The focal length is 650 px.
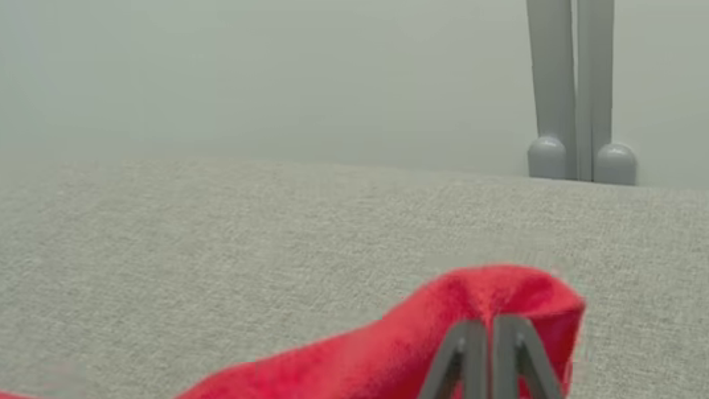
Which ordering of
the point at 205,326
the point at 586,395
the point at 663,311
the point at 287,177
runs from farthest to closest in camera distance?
the point at 287,177, the point at 205,326, the point at 663,311, the point at 586,395

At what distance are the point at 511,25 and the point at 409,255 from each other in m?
0.371

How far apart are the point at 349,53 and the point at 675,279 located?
508mm

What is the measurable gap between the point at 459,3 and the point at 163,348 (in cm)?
44.5

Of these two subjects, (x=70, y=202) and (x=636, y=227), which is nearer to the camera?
(x=636, y=227)

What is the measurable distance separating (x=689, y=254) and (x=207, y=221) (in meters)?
0.243

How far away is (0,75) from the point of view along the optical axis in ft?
3.321

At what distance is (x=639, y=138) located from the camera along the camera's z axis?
0.580 m

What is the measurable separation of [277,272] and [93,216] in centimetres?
14.9

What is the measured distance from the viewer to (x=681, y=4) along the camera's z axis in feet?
1.649

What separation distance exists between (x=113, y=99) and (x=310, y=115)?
303mm

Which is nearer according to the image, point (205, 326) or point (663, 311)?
point (663, 311)

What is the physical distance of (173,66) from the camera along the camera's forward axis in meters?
0.836

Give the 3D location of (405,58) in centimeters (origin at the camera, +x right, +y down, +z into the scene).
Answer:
(5.2, -13.8, 67.1)

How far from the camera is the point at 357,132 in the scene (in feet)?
2.465

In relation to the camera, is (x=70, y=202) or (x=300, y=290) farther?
(x=70, y=202)

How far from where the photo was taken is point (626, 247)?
268mm

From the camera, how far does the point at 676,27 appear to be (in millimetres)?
514

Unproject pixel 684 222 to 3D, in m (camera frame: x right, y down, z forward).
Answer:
(0.150, 0.009, 0.281)

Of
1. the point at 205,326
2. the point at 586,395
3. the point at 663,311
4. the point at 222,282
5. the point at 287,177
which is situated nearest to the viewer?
the point at 586,395

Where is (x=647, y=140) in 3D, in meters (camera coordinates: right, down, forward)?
(0.267, -0.056, 0.577)

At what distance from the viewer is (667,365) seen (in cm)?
20.5

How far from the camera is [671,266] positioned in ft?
0.826
